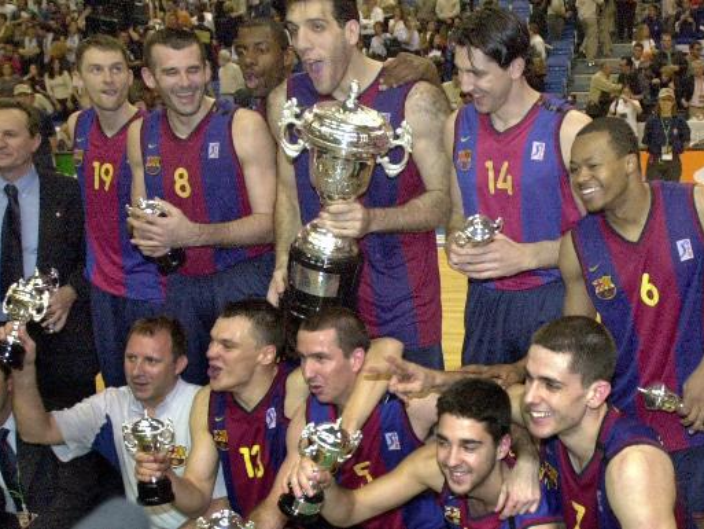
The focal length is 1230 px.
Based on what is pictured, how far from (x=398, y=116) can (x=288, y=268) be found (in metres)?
0.68

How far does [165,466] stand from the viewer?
382 cm

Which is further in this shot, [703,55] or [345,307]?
[703,55]

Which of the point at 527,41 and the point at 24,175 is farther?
the point at 24,175

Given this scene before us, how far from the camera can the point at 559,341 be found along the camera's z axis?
346 centimetres

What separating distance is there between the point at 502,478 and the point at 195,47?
196 centimetres

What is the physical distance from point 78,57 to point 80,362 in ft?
4.28

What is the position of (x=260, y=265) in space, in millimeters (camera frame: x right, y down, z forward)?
(-367, 5, 4881)

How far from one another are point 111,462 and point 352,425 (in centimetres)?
143

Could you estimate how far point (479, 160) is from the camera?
4196mm

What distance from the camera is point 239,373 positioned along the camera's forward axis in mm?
4470

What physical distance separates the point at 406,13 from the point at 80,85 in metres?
4.86

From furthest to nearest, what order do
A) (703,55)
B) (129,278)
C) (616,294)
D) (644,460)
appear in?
(703,55) > (129,278) > (616,294) > (644,460)

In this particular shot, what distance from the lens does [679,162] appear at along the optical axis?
12.4m

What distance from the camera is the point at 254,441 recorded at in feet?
14.9

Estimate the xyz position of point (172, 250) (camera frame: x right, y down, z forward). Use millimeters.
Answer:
(-654, -50, 4446)

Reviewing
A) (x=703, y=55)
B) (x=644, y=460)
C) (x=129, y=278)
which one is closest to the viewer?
(x=644, y=460)

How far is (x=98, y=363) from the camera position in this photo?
537cm

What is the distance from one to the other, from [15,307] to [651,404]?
223 cm

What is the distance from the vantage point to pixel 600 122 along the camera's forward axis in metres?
3.78

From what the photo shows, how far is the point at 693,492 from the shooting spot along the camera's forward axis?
4.06 metres

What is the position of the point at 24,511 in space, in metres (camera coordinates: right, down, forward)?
(-1.33, 1.00, 4.93)

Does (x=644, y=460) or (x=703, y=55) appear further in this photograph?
(x=703, y=55)
